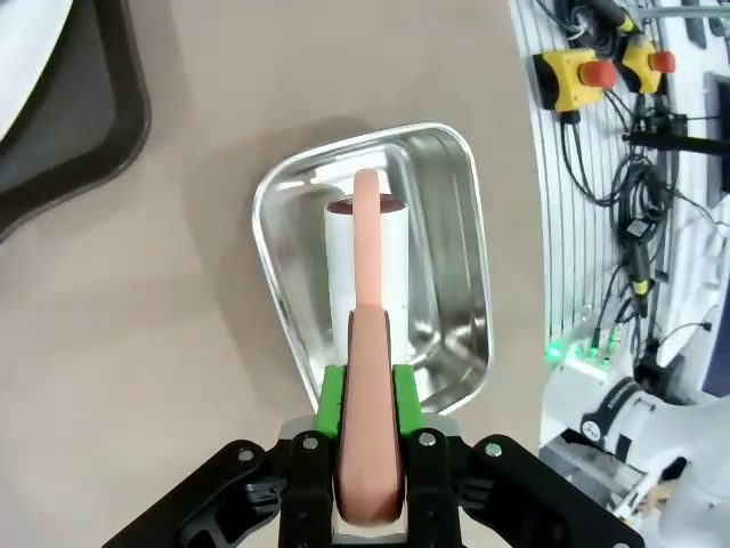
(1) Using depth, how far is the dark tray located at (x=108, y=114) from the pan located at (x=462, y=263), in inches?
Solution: ~9.1 inches
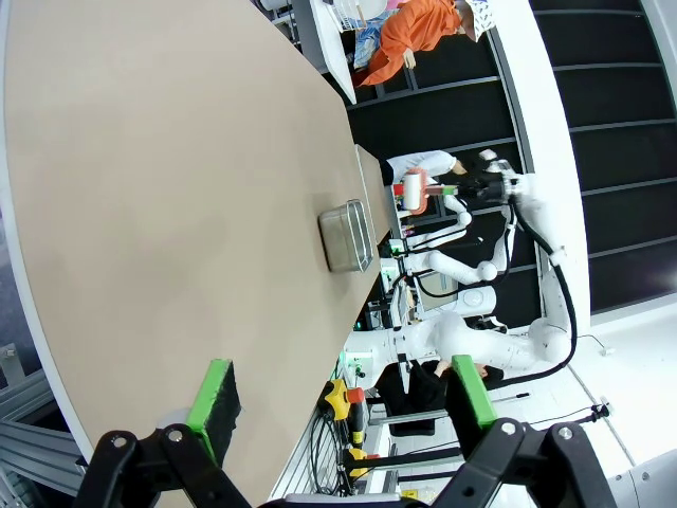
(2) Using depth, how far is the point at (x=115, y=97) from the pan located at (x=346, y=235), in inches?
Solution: ~17.6 inches
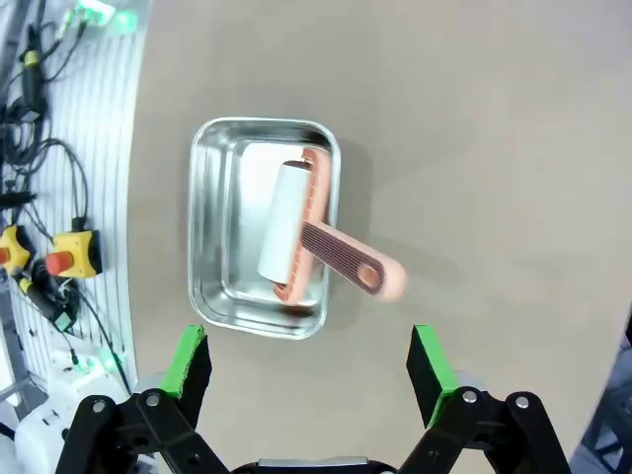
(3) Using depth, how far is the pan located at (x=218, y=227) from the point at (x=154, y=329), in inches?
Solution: ~6.4 inches
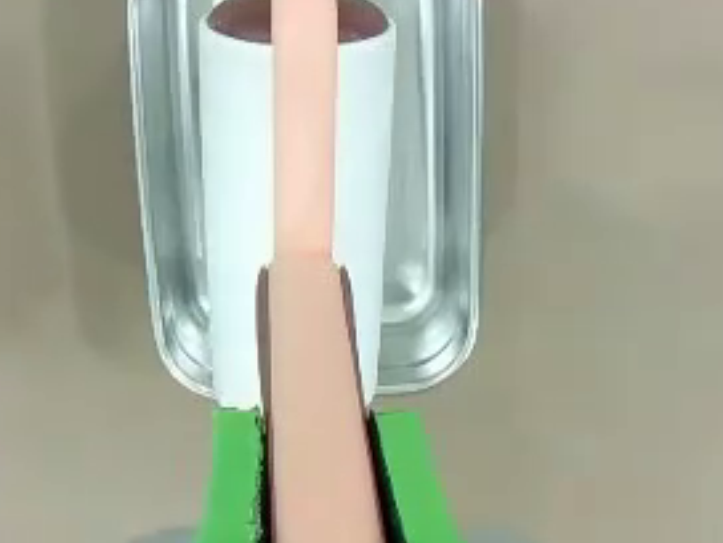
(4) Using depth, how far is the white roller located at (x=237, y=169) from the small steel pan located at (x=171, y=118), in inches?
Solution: ~6.6 inches
